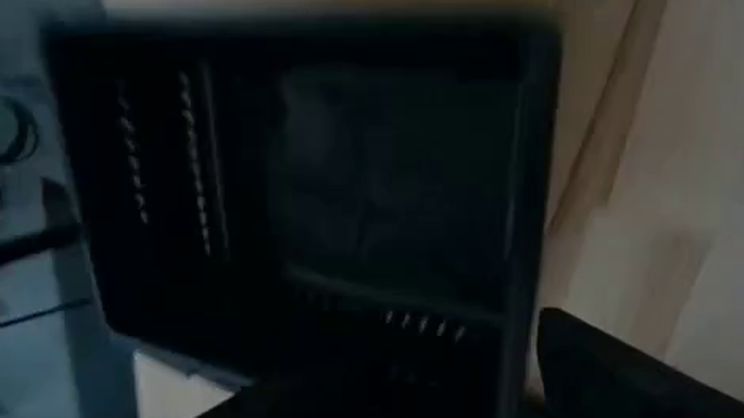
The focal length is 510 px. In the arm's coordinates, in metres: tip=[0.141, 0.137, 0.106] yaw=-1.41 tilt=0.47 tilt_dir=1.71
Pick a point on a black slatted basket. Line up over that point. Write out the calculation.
Black slatted basket: pixel (322, 194)
Going straight down, the gripper lands at: (580, 204)
Offset right in the picture ≈ -0.114 m
Offset up in the picture ≈ -0.003 m
Picture right, in the arm's axes = (cos(yaw), sin(yaw)) = (cos(-1.41), sin(-1.41)) = (0.160, -0.987)
Picture up, in the arm's axes = (-sin(yaw), cos(yaw)) = (0.987, 0.160)
Move = offset right × picture right + offset up × picture up = -0.114 × (0.160, -0.987) + (-0.003) × (0.987, 0.160) = (-0.021, 0.112) m
Target = tip + move = (0.141, 0.137) + (-0.021, 0.112) = (0.120, 0.249) m
Distance to move = √((-0.021)² + 0.112²) = 0.114 m
Lined up already (within 0.02 m)? 0.114 ≥ 0.02, so no
